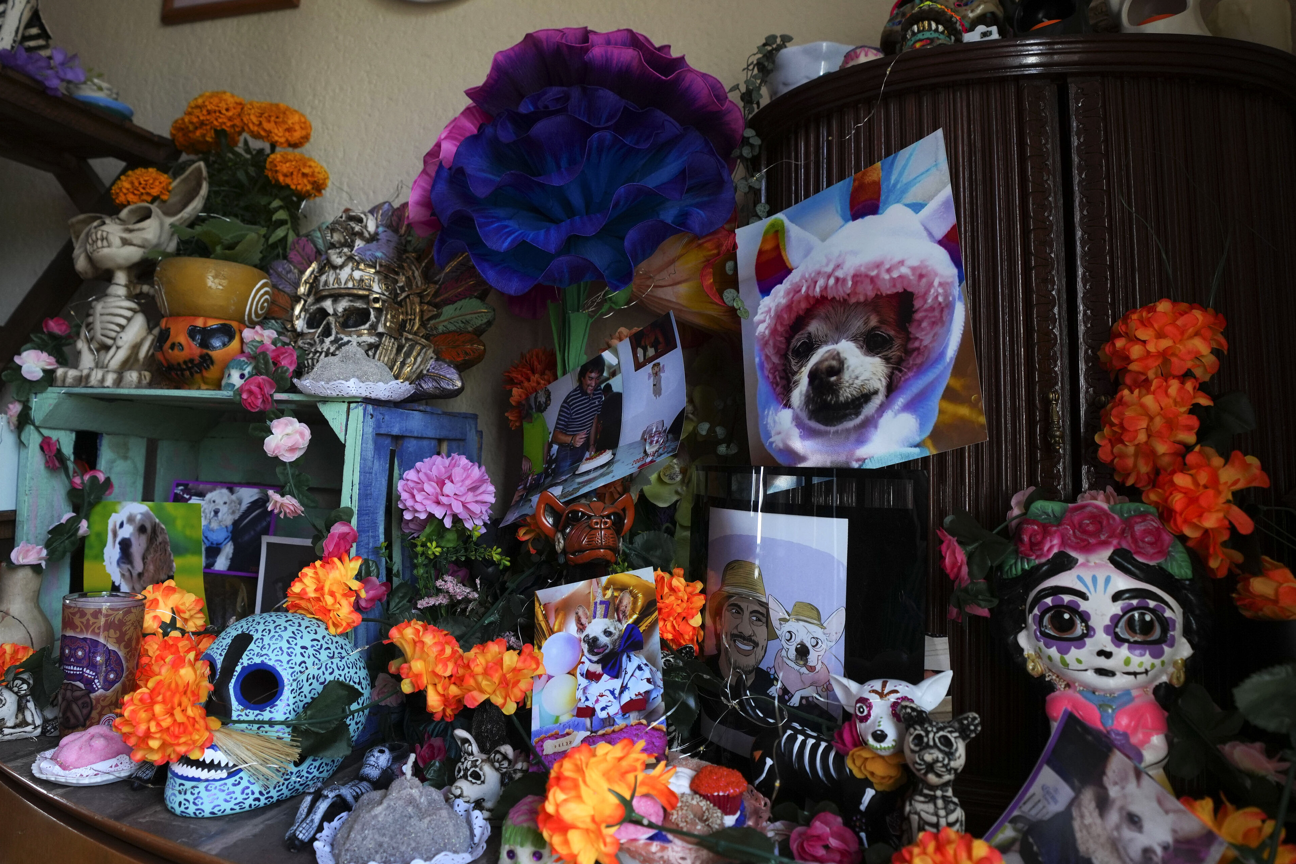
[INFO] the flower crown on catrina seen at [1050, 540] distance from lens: 633 millimetres
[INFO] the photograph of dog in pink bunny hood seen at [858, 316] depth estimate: 733 millimetres
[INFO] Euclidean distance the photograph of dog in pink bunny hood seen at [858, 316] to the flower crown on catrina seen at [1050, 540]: 214 millimetres
